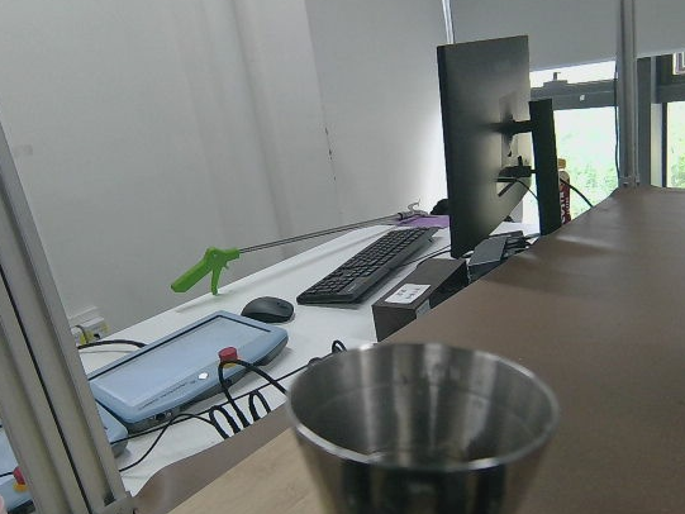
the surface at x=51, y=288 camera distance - 44.0 cm
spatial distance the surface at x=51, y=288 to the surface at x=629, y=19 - 116.2 cm
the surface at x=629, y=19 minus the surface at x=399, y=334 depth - 38.7 cm
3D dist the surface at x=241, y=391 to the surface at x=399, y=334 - 27.9 cm
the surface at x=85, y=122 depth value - 235.8 cm
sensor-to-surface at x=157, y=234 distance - 261.4 cm
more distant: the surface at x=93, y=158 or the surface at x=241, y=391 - The surface at x=93, y=158
